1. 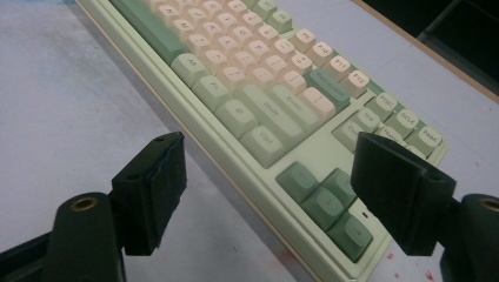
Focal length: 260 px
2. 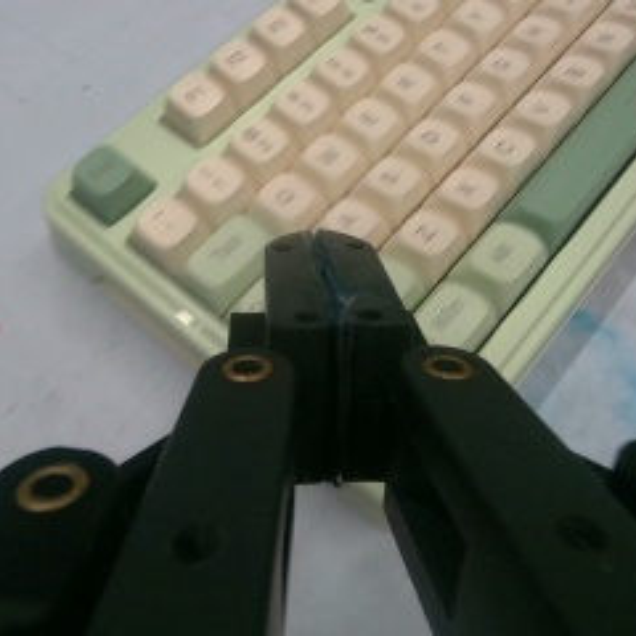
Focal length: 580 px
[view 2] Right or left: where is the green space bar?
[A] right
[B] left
[A]
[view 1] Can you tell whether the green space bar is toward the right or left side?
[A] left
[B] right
[A]
